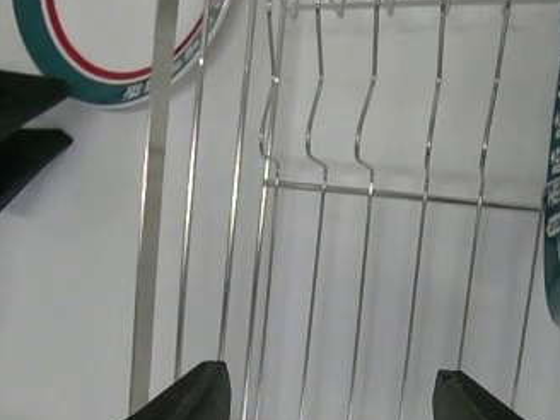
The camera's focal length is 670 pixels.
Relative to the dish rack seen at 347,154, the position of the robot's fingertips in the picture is lower.
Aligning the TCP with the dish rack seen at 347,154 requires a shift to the right.
